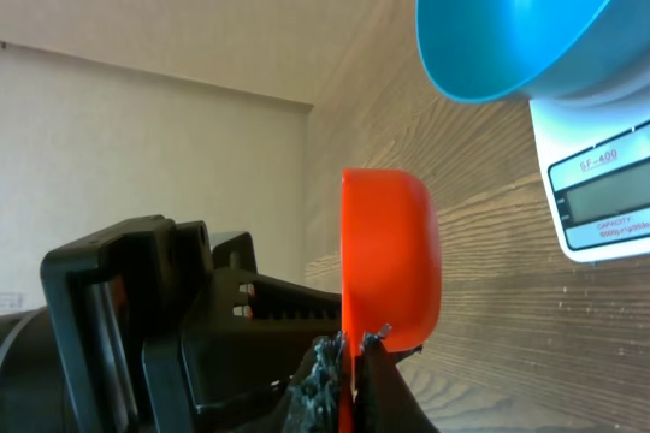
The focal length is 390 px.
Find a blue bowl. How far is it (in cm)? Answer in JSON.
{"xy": [507, 48], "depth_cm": 25.0}
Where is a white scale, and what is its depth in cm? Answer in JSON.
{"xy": [640, 140], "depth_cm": 19.6}
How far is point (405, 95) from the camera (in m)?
0.485
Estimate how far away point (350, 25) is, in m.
0.636
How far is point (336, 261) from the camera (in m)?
0.676
